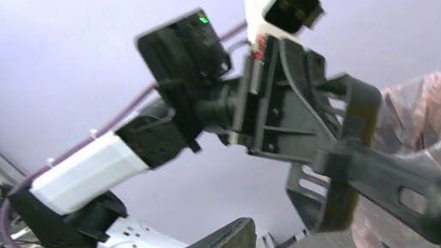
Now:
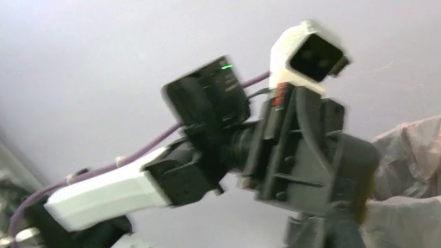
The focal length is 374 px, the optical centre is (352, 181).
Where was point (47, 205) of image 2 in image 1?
[33, 190]
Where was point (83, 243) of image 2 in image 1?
[78, 226]
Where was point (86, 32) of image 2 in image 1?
[54, 19]
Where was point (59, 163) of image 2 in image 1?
[43, 156]
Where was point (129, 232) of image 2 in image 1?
[124, 214]
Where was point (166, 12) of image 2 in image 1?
out of view
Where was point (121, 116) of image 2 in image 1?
[101, 105]
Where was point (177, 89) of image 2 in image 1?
moved
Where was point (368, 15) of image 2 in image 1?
out of view
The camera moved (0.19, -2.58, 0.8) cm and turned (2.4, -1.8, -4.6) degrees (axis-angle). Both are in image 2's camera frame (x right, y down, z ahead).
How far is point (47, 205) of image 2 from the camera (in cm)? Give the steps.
Same point in image 1: (33, 190)
Lens distortion: too large to triangulate
Depth ≈ 45.2 cm
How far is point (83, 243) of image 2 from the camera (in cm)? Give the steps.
Same point in image 1: (78, 226)
Lens distortion: too large to triangulate
Depth ≈ 48.7 cm
